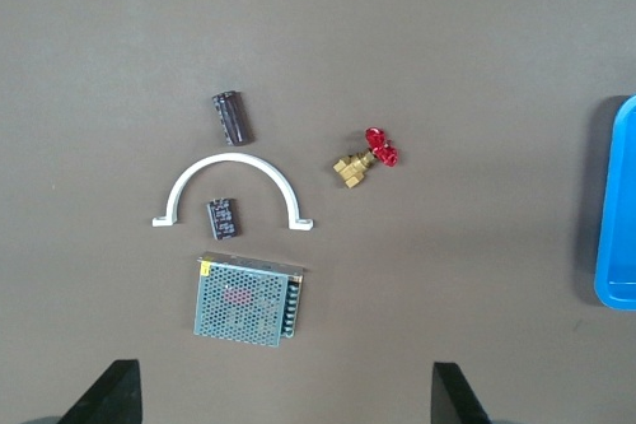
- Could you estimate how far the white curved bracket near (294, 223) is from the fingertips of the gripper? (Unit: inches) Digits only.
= 17.5
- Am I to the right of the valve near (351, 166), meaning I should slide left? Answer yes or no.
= no
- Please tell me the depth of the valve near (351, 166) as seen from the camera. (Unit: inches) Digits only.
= 23.2
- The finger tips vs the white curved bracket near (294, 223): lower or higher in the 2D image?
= lower
